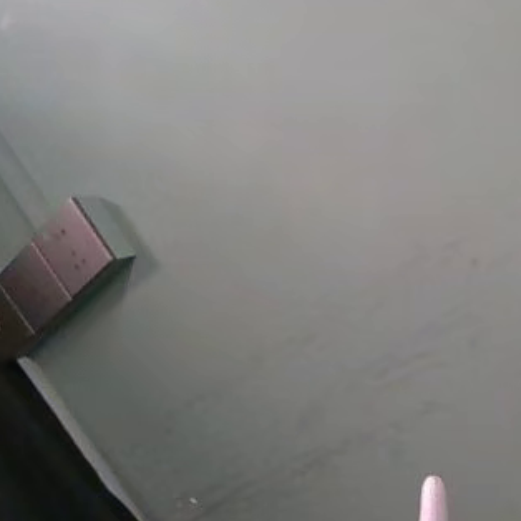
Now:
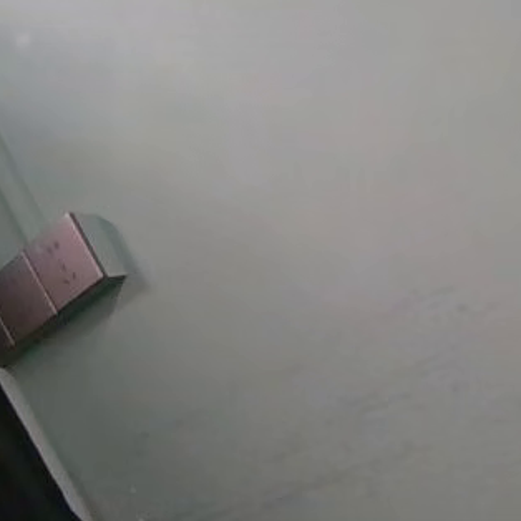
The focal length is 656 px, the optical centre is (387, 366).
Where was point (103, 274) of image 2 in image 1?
[112, 257]
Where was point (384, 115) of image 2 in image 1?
[378, 67]
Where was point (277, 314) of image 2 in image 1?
[288, 282]
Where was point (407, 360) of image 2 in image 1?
[422, 319]
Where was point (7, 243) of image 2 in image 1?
[15, 233]
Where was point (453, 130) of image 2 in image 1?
[451, 77]
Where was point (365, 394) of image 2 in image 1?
[383, 356]
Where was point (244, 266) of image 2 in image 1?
[251, 236]
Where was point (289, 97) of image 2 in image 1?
[279, 57]
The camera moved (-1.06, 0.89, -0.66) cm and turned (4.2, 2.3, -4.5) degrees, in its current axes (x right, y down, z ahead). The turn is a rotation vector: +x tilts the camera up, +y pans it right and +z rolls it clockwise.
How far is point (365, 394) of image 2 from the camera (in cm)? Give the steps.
Same point in image 1: (383, 356)
Lens distortion: small
Corrected for the turn = (383, 356) rotated by (-4.2, -2.3, 4.5) degrees = (356, 403)
Shift in x = 356 - 365 = -9 px, too small to triangulate
Depth ~ 73.0 cm
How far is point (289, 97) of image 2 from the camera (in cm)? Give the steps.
Same point in image 1: (279, 57)
Lens distortion: small
Corrected for the turn = (279, 57) rotated by (-4.2, -2.3, 4.5) degrees = (278, 104)
Shift in x = 278 - 289 = -11 px
Pixels from centre = 278 - 387 = -109 px
Depth = (focal length * move right - pixels from centre * move ahead) / shift = (656 * (-1.06) - (-109) * (-0.66)) / (-11) = (-695.36 - 71.94) / (-11) = -767.3 / (-11) = 69.8 cm
